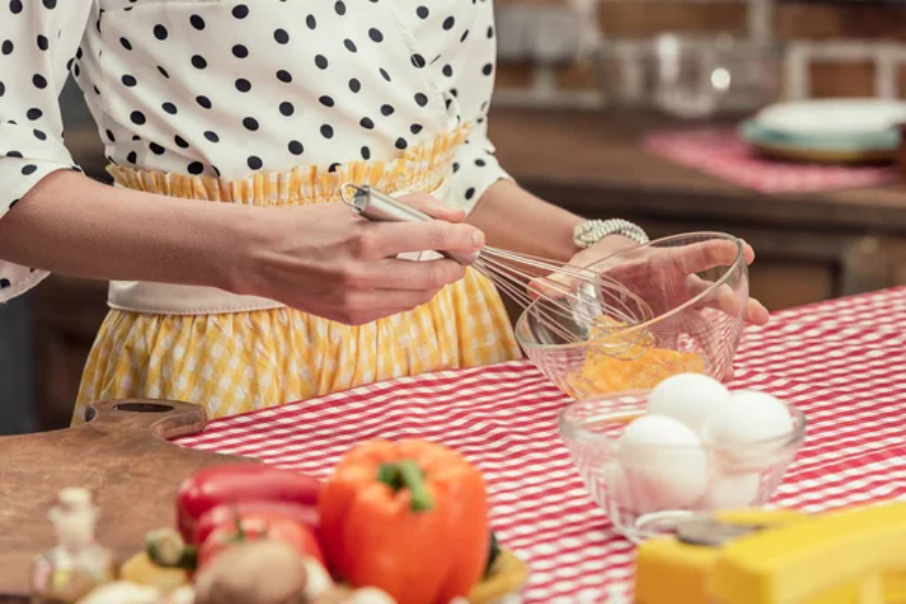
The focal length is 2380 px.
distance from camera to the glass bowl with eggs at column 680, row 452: 1.355 m
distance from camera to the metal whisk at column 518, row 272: 1.657 m
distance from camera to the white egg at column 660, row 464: 1.361 m
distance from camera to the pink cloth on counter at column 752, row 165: 2.807 m
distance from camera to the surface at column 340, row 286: 1.594 m
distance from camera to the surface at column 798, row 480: 1.513 m
